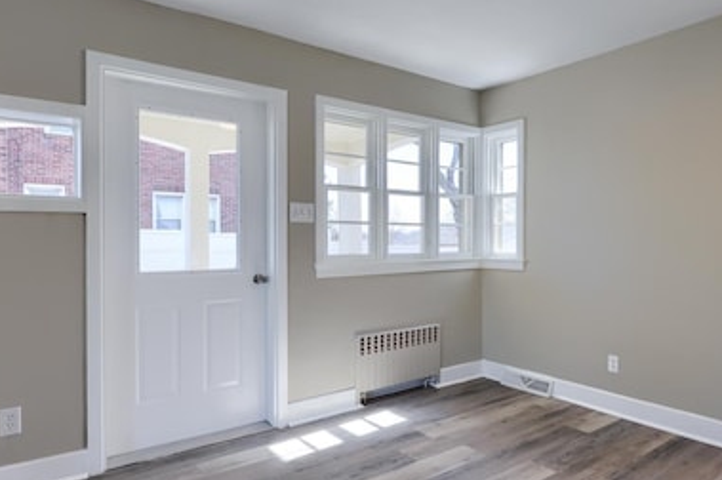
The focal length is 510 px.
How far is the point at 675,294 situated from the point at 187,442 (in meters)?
3.23

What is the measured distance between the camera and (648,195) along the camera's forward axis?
3.26m

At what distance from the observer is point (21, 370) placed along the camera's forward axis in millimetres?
2664

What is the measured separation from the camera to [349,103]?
378cm

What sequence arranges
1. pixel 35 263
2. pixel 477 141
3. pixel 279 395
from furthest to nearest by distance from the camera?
pixel 477 141 > pixel 279 395 > pixel 35 263

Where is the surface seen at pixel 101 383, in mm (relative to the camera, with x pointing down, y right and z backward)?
(779, -1375, -2854)

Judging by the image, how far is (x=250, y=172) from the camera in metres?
3.43

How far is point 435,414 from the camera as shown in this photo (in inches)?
140

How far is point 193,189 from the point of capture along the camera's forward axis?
3.24 meters

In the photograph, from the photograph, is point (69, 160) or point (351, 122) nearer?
point (69, 160)

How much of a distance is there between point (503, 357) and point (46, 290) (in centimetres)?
335

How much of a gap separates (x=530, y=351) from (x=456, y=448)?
1422 millimetres

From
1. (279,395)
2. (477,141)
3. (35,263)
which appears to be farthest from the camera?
(477,141)

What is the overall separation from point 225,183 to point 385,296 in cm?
147

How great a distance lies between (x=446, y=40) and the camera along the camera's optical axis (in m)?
3.44

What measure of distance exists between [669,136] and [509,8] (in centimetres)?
135

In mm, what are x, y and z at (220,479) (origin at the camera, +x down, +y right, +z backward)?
(1270, -730, -2730)

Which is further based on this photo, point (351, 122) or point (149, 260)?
point (351, 122)

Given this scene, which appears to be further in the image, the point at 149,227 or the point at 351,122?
the point at 351,122

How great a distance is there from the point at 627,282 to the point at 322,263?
216 centimetres

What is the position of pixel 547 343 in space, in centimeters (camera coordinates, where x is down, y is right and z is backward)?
(84, 152, -393)

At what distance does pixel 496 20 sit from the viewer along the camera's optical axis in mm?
3077

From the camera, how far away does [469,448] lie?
9.75 feet
